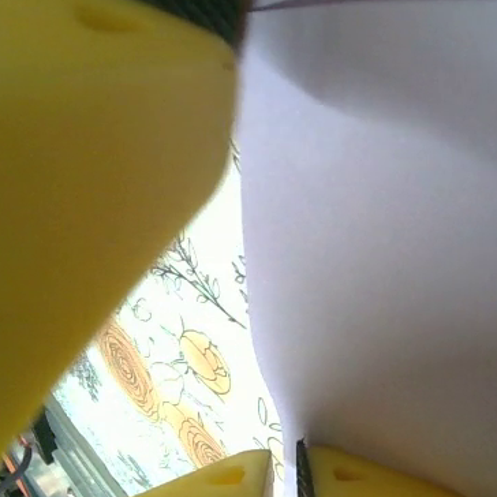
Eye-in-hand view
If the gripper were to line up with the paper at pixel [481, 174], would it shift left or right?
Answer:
Should be right.
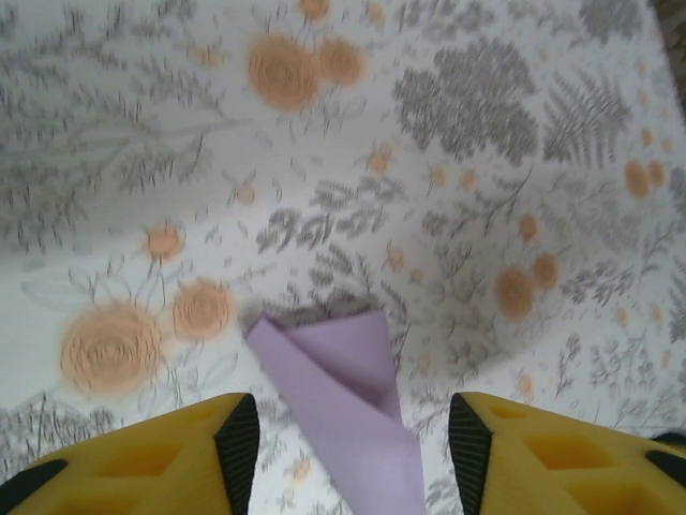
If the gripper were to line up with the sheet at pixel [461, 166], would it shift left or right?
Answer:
Should be right.
